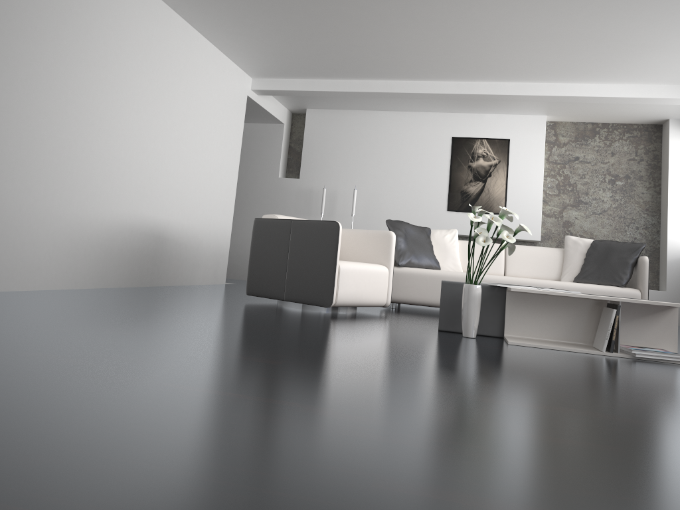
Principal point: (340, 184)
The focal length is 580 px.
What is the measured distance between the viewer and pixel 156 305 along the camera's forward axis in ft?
11.9

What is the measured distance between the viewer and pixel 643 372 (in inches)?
105

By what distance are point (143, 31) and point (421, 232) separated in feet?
10.1

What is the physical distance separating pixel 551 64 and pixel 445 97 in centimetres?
130

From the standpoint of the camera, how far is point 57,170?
401 centimetres

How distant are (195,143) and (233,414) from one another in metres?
4.79

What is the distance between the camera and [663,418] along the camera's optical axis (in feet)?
5.71

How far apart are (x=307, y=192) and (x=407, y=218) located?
144 cm

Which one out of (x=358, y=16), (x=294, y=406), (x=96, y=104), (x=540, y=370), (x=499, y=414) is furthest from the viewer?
(x=358, y=16)

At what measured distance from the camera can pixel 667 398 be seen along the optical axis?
2.08 meters

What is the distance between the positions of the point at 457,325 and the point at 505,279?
5.24ft

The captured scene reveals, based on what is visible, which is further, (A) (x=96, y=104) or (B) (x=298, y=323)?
(A) (x=96, y=104)

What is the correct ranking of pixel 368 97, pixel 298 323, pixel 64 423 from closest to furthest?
pixel 64 423 < pixel 298 323 < pixel 368 97

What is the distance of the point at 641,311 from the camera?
3444 millimetres

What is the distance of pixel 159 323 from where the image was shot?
280cm

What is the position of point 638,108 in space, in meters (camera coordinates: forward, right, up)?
(6.94, 3.54, 0.91)

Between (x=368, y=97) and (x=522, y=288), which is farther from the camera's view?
(x=368, y=97)

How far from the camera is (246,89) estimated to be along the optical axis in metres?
7.02

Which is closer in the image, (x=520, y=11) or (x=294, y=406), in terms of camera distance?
(x=294, y=406)

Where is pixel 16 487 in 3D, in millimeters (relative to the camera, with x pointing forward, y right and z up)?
(853, -473, -442)

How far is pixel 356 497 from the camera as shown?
936 mm

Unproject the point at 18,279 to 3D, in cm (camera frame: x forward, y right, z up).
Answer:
(372, -205, -60)

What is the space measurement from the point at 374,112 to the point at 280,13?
10.3 feet
